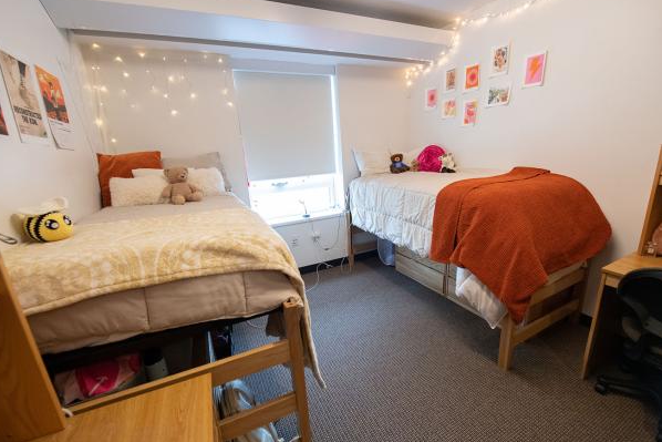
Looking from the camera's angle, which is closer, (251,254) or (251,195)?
(251,254)

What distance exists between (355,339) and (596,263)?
1736 mm

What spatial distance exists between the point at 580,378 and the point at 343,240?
2.22 m

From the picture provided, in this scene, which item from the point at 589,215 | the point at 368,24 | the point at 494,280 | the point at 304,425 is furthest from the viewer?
the point at 368,24

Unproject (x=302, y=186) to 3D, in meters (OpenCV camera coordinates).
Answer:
(-0.31, -0.39, 3.18)

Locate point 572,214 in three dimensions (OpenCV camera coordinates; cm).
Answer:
(145, -4, 164)

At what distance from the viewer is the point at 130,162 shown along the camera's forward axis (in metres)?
2.14

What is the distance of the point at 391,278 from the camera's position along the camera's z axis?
9.29 ft

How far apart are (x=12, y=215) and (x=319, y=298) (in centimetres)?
195

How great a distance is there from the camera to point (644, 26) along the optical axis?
152cm

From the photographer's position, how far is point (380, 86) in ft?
10.4

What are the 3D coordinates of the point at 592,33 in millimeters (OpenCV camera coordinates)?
(1649, -1177, 1715)

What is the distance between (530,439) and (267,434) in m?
1.15

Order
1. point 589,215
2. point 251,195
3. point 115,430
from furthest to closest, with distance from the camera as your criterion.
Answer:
point 251,195
point 589,215
point 115,430

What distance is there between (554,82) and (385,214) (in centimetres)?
152

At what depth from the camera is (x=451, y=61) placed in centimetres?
269

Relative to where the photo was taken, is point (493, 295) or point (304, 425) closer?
point (304, 425)

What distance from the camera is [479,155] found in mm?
2552

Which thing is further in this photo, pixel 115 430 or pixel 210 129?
pixel 210 129

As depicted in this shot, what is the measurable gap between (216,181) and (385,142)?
78.3 inches

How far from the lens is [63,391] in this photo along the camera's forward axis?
0.92 metres

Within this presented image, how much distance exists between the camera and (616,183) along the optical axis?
1721 millimetres

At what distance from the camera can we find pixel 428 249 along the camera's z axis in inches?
76.5
